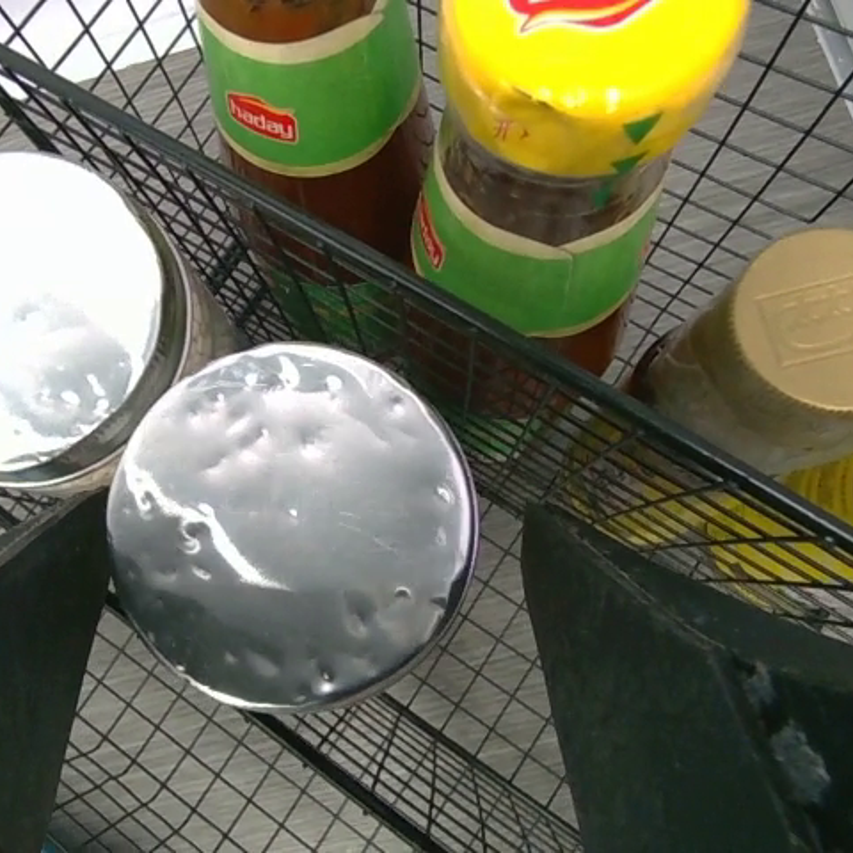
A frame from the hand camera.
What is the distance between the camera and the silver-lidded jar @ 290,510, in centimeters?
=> It's about 11.6 centimetres away.
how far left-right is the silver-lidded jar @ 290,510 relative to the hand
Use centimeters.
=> That's 0.3 centimetres to the left.
